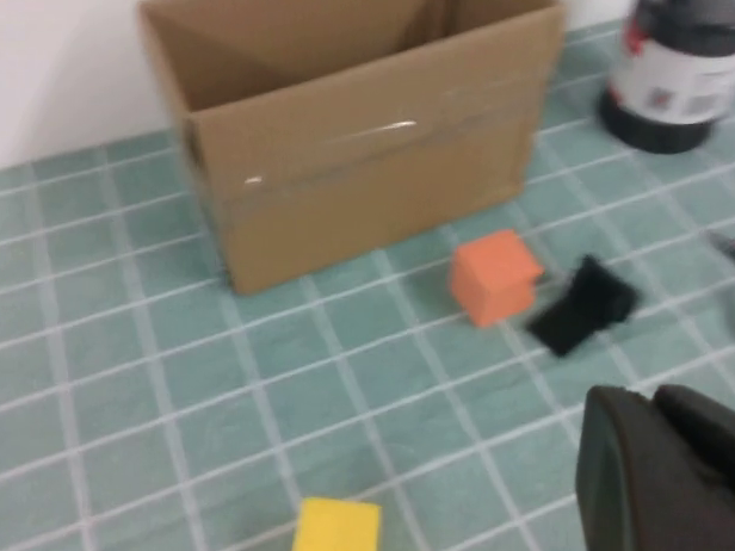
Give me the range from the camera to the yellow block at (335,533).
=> 31.1 centimetres
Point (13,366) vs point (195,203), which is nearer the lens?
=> point (13,366)
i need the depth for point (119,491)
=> 36.4 centimetres
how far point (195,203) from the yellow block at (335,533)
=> 26.0 centimetres
